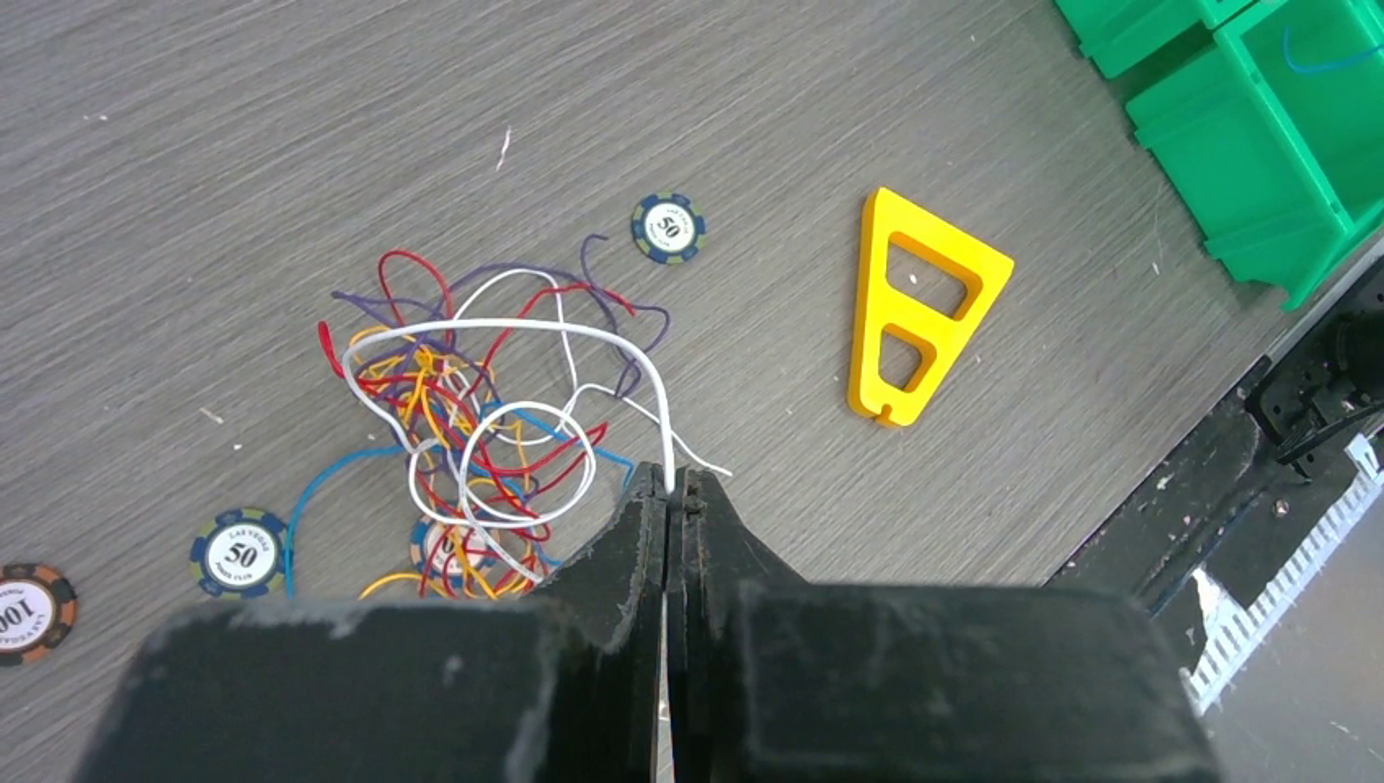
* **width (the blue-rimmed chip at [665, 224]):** 4.0 centimetres
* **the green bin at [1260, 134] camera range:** 41.4 centimetres
